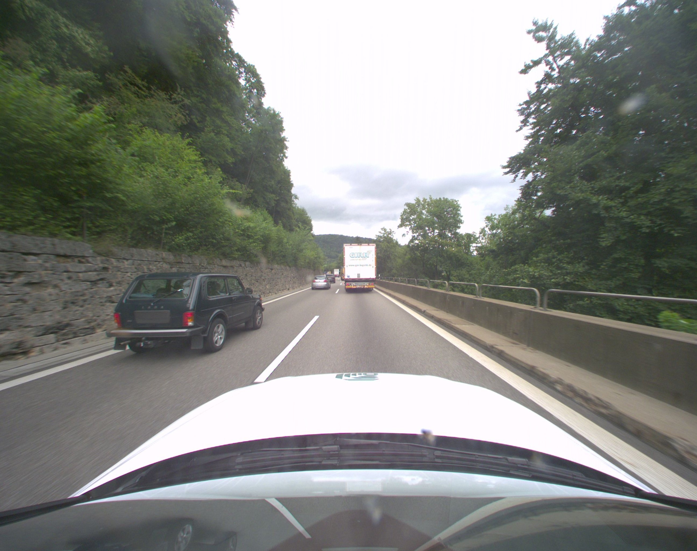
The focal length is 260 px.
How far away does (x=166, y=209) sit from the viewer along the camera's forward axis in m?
9.41

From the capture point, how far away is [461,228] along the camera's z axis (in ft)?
101

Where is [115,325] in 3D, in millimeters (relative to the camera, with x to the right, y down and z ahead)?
(-3400, 728, 3728)

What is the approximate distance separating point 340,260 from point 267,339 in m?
14.0

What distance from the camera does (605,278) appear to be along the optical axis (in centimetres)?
988

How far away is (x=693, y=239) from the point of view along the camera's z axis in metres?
9.39

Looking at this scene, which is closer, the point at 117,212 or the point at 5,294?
the point at 5,294

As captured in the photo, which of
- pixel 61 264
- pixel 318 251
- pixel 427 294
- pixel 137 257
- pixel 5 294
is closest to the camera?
pixel 5 294

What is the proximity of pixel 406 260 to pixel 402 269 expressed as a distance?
10.8ft

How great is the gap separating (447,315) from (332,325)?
151 inches

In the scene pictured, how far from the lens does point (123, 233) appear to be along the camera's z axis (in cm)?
773

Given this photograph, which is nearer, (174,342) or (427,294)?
(174,342)

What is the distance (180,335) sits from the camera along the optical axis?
13.6 feet

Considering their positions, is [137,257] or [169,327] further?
[137,257]

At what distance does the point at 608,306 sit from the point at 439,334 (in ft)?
28.5

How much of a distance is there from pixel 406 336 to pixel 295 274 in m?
24.3

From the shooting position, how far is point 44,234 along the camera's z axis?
18.8 feet

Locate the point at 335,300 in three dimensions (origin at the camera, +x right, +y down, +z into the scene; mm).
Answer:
(-1009, 1549, 15132)

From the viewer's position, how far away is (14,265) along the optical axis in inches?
193

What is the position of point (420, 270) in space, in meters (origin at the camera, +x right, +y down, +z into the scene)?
(9.11, -0.42, 35.40)

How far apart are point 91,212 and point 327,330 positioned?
6.93 meters

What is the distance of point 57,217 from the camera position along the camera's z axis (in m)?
6.10

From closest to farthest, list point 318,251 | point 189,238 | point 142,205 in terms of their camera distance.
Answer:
point 142,205 < point 189,238 < point 318,251
